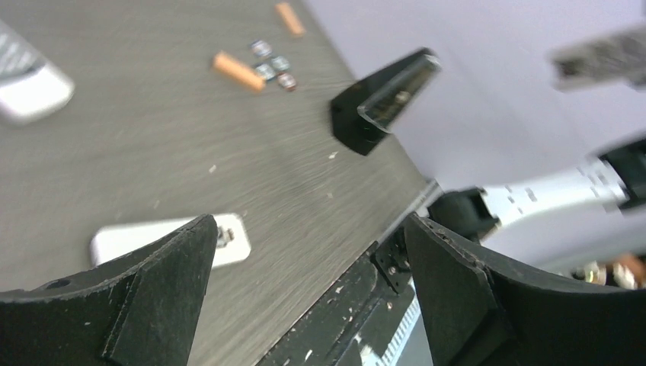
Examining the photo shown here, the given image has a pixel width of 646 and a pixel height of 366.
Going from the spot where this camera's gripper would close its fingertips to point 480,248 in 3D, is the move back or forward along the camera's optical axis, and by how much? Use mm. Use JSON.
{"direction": "back", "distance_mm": 44}

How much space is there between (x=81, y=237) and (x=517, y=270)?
29.3cm

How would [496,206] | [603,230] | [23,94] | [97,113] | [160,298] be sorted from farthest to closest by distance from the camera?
[603,230], [496,206], [97,113], [23,94], [160,298]

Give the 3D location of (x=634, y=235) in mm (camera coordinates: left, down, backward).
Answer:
(-600, 99, -628)

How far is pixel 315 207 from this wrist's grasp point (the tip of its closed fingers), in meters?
0.311

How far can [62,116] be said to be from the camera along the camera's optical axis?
289mm

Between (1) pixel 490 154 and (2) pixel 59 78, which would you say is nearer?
(2) pixel 59 78

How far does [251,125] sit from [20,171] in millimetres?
253

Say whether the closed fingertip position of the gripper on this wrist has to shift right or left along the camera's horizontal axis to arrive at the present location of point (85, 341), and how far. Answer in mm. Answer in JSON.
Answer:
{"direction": "left", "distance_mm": 40}

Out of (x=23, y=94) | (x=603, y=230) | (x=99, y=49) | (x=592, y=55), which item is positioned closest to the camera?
(x=592, y=55)

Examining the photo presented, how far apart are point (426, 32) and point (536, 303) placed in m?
0.774

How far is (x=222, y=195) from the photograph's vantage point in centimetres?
36.2

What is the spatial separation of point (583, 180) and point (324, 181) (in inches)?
14.64

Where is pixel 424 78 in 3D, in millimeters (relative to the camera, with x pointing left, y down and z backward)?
(-163, -168, -527)

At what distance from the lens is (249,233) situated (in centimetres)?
36.2

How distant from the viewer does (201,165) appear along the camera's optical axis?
363 mm

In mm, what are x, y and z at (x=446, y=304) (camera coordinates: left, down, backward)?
(-40, 39, -106)

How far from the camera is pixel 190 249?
0.112 m

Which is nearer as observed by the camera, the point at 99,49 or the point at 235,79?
the point at 99,49

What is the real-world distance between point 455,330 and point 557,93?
2.332 ft

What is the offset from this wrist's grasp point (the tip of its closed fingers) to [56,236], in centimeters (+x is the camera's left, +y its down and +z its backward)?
(19.6, 2.1, -9.4)

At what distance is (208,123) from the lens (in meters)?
0.400

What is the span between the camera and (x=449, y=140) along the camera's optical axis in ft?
2.495

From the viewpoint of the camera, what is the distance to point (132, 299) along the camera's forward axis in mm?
75

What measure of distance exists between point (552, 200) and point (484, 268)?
1.510 ft

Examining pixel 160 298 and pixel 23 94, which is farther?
pixel 23 94

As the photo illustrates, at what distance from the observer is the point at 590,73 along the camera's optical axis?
0.159 m
